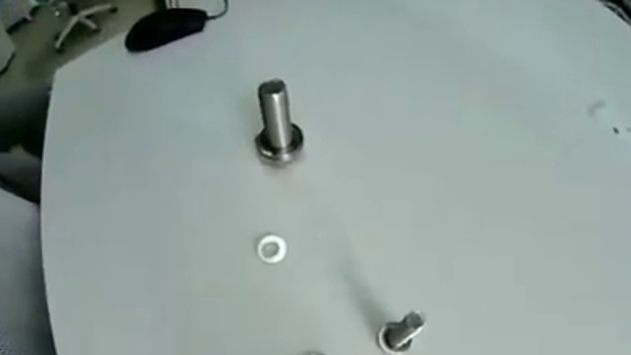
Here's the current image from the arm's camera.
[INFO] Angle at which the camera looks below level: 54 degrees
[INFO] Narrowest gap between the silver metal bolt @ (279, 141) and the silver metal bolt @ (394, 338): 13.1 cm
